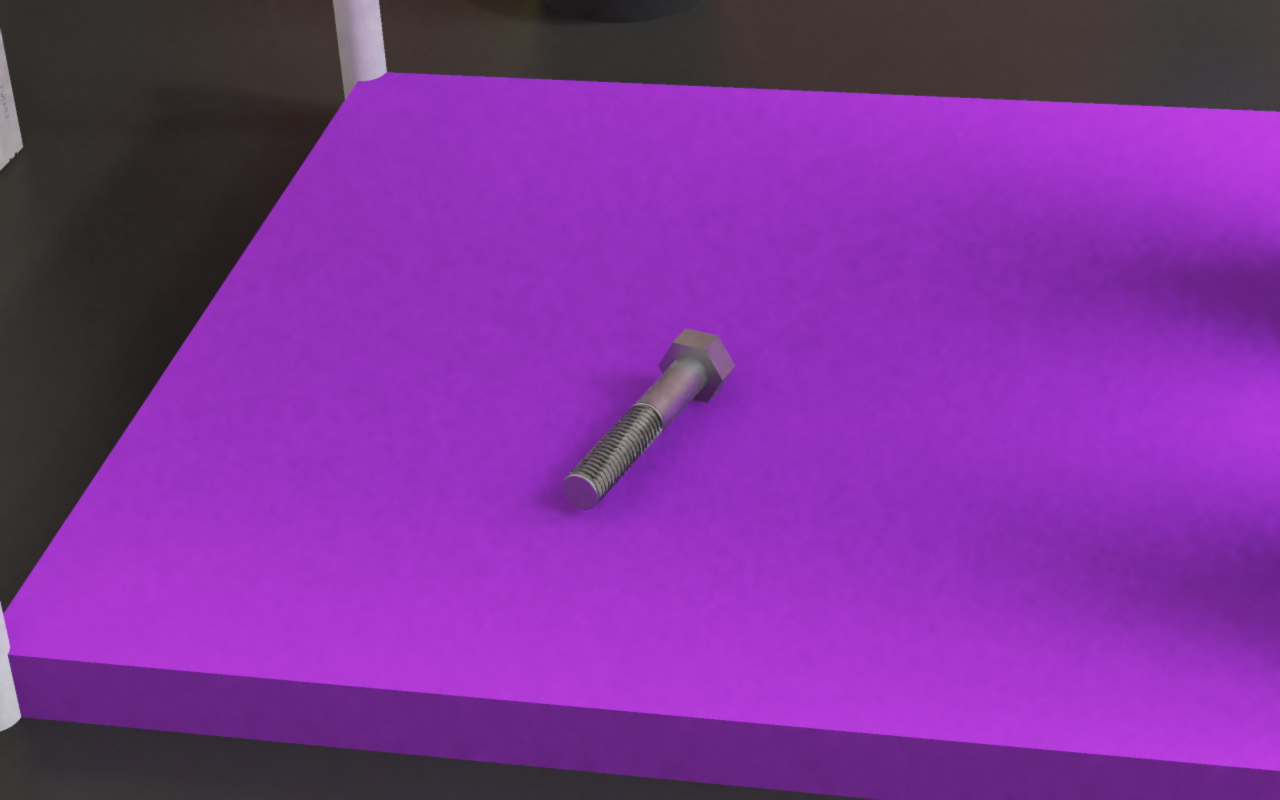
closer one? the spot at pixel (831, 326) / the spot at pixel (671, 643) spot at pixel (671, 643)
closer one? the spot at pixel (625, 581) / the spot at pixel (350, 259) spot at pixel (625, 581)
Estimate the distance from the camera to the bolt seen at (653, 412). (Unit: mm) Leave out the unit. 536
